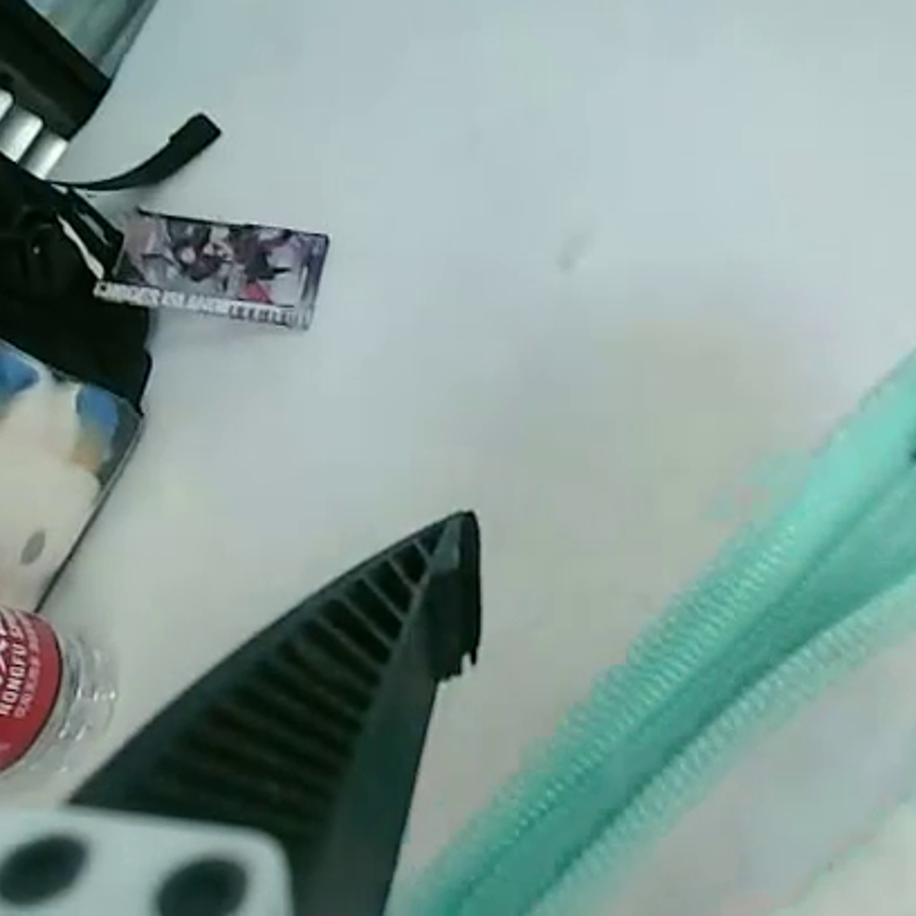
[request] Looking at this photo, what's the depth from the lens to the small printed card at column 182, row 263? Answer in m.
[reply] 0.464 m
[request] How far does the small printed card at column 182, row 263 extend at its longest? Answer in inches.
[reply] 3.5 in
